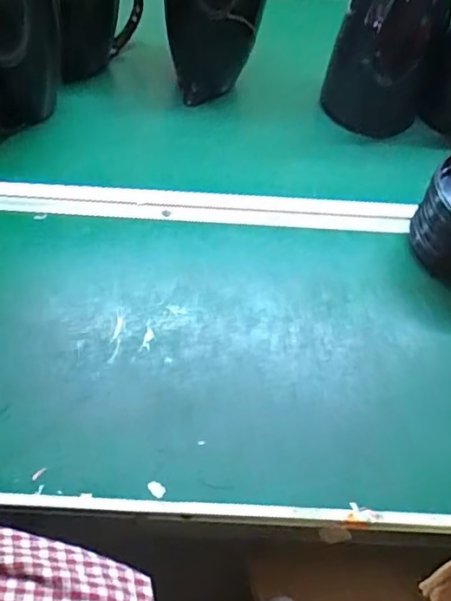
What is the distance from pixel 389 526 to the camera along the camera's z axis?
485 mm

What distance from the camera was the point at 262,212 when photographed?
687 millimetres

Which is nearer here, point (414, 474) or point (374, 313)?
point (414, 474)

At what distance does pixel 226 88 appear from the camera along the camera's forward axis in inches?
32.51

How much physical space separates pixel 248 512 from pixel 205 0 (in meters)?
0.624

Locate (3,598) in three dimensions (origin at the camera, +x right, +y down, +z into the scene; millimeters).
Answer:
(-131, 176, 326)

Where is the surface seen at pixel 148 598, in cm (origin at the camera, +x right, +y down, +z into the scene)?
(-4.9, 19.2, 36.2)

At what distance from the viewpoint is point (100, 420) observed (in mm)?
516

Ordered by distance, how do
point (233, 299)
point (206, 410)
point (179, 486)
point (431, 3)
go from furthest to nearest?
point (431, 3)
point (233, 299)
point (206, 410)
point (179, 486)

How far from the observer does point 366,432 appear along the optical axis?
20.77 inches

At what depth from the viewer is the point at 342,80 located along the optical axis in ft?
2.586

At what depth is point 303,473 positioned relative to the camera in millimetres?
497

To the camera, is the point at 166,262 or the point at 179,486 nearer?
the point at 179,486

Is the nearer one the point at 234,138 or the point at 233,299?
the point at 233,299

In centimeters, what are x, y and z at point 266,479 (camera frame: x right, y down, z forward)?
(3.4, 15.1, 48.9)

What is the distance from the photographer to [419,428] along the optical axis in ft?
1.762

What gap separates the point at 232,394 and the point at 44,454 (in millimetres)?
178

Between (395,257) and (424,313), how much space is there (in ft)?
0.263

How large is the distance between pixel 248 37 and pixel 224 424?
505mm

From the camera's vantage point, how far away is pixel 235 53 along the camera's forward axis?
790mm

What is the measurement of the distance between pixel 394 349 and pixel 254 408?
15.7 cm

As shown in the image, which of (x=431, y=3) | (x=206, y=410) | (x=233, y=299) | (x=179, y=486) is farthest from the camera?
(x=431, y=3)

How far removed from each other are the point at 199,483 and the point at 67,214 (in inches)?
13.47
